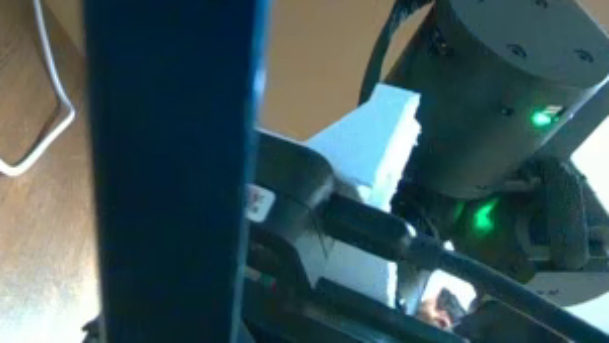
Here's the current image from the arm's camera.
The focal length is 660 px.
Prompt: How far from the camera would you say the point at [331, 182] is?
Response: 158 mm

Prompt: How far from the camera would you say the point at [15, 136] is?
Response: 690 mm

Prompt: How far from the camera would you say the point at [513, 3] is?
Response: 229 mm

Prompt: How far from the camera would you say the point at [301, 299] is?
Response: 202 mm

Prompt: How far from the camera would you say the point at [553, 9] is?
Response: 234 mm

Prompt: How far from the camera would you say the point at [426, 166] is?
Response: 239 mm

